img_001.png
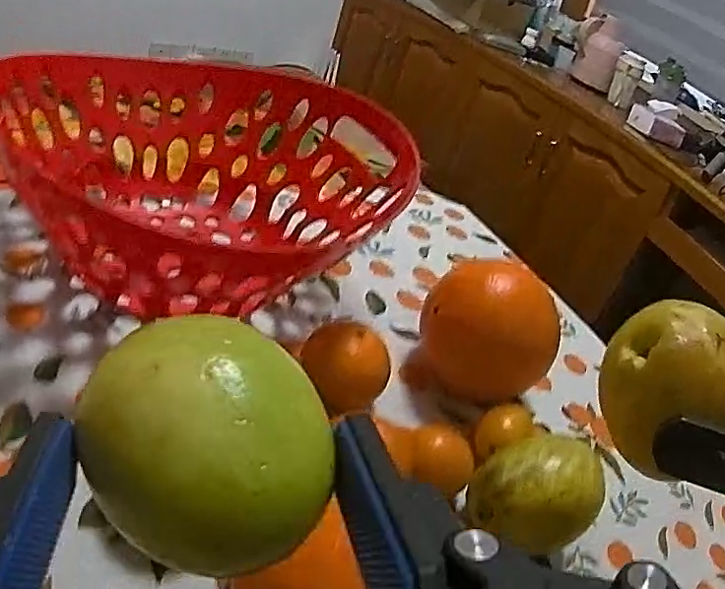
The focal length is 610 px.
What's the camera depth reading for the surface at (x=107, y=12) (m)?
Around 1.81 m.
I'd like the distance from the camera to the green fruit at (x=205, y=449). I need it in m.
Somewhere near 0.10 m.
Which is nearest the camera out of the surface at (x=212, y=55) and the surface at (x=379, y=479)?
Looks like the surface at (x=379, y=479).
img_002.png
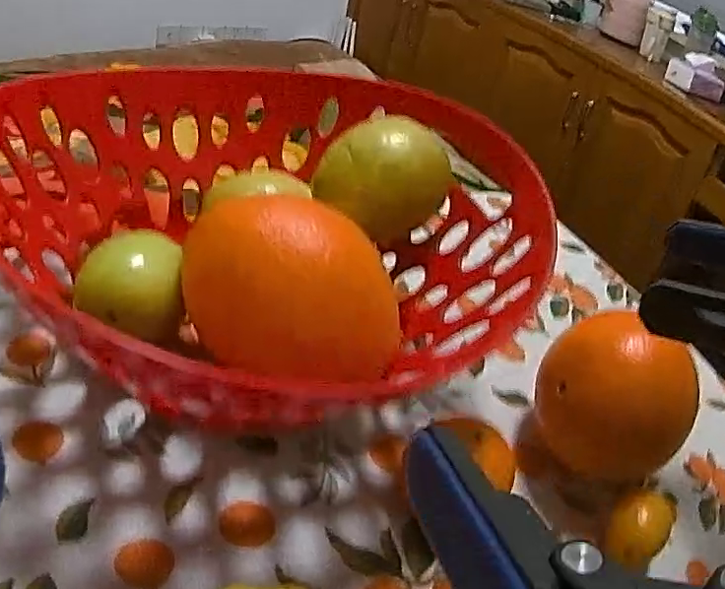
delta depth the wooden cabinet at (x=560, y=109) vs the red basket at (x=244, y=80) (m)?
About 1.20 m.
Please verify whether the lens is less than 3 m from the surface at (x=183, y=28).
yes
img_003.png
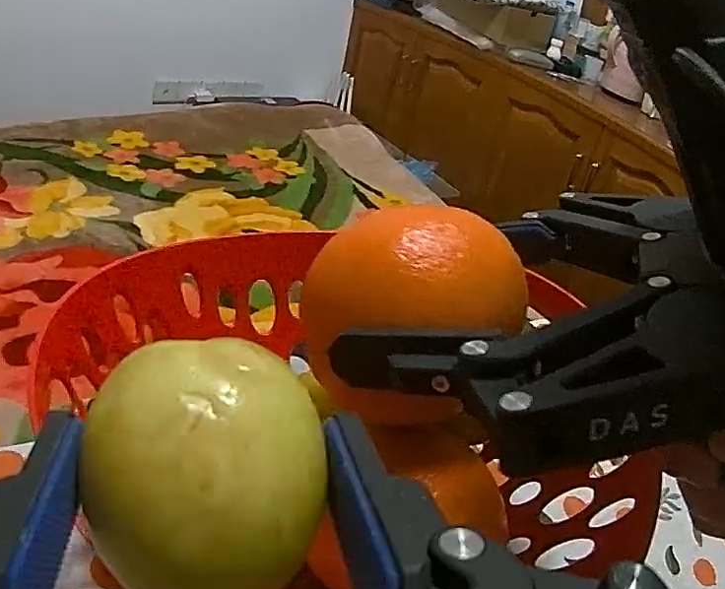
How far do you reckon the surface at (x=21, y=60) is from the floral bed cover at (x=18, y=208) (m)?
About 1.06 m apart.
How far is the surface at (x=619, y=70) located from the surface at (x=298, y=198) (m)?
Around 1.11 m, point to point.
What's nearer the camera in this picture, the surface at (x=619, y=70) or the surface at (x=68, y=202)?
The surface at (x=68, y=202) is nearer.
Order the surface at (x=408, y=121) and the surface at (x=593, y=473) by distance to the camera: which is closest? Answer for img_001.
It looks like the surface at (x=593, y=473) is nearer.
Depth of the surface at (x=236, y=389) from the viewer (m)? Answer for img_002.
Depth: 0.15 m.
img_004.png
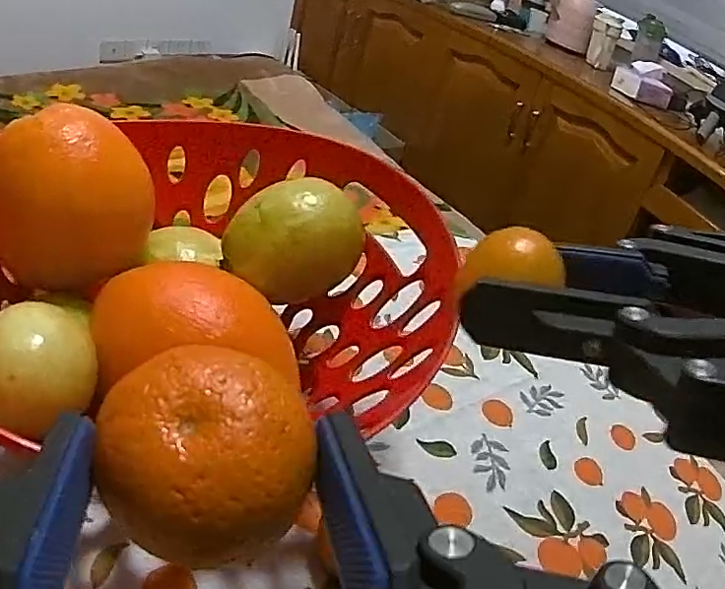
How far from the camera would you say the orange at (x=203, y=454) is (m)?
0.10 m, roughly.
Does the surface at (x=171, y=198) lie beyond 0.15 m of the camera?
yes
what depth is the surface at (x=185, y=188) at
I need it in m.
Around 0.32 m.
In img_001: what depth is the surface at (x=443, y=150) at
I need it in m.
Around 1.91 m.
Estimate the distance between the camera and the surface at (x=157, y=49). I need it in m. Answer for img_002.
That's 1.26 m.
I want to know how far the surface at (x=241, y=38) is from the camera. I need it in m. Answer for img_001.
Looks like 2.16 m.
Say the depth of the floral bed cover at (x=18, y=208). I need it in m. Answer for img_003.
That's 0.87 m.
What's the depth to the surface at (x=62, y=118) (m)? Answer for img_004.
It's about 0.22 m away.
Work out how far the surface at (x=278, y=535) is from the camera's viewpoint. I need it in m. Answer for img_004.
0.11 m from the camera.
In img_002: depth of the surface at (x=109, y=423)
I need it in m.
Estimated at 0.22 m.
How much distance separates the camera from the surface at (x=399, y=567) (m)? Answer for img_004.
Roughly 0.08 m.
